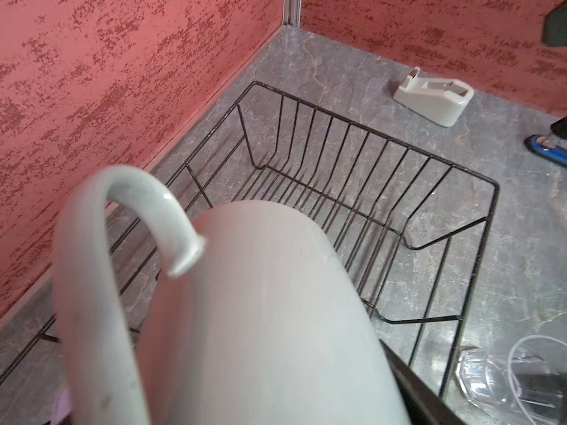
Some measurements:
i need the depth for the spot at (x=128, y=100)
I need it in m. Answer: 0.369 m
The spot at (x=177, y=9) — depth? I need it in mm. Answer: 375 mm
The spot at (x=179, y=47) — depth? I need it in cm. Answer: 41.1 cm
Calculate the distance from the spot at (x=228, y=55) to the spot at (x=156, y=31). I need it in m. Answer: 0.203 m
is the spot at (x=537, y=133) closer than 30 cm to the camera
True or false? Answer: False
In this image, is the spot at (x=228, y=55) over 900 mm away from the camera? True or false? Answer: False
